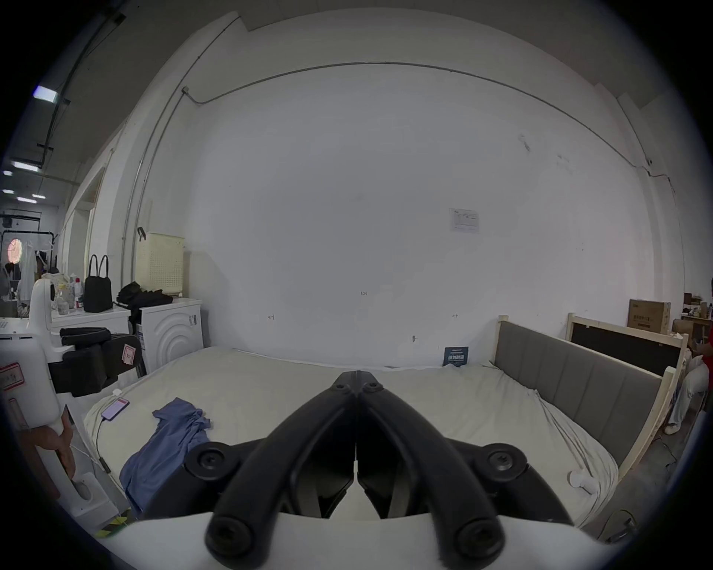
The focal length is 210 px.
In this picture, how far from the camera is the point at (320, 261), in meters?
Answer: The point at (320, 261) sits 1.372 meters from the camera.
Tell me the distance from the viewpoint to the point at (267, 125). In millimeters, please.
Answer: From the viewpoint of this photo, the point at (267, 125) is 1395 millimeters away.
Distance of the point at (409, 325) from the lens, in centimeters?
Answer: From the lens, the point at (409, 325) is about 133.0 centimeters away.
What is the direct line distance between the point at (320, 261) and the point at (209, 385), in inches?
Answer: Measured in 3D, the distance from the point at (320, 261) to the point at (209, 385) is 39.1 inches.
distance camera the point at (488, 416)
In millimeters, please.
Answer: Looking through the camera, the point at (488, 416) is about 636 millimeters away.
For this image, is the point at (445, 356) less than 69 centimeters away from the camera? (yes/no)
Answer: No
